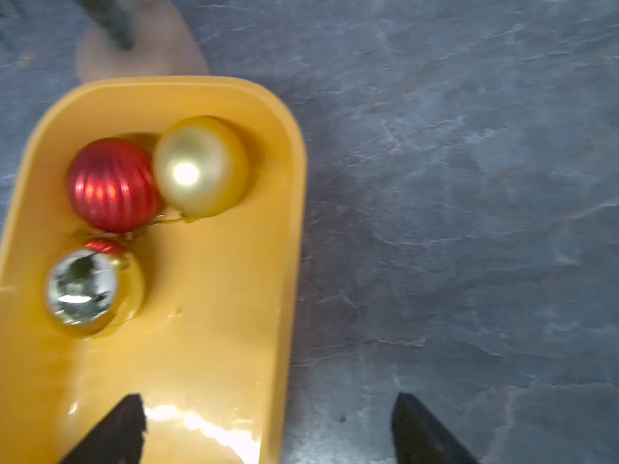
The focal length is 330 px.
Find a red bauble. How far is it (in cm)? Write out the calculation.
Pixel: (112, 191)
Opposite edges: (69, 197), (152, 175)
Size in pixels = sqrt((152 - 69)**2 + (197 - 175)**2) = 86 px
Physical size ~ 5.2 cm
Depth = focal length * physical size / size in pixels = 330 * 5.2 / 86 = 20.0 cm
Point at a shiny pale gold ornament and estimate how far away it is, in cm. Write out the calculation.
Pixel: (201, 168)
Opposite edges: (155, 181), (245, 153)
Size in pixels = sqrt((245 - 155)**2 + (181 - 153)**2) = 94 px
Physical size ~ 5.6 cm
Depth = focal length * physical size / size in pixels = 330 * 5.6 / 94 = 19.7 cm
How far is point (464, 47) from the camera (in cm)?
23.0
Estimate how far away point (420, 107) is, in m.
0.227
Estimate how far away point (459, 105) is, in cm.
22.3
